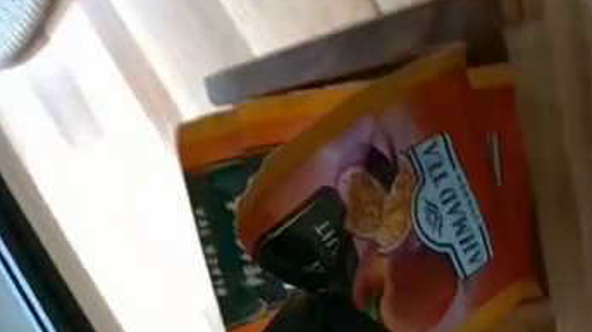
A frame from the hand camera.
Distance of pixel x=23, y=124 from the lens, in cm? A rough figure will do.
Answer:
29cm.
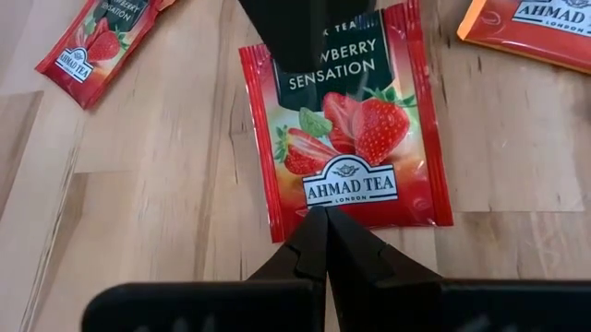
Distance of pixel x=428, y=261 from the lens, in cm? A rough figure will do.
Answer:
10cm.
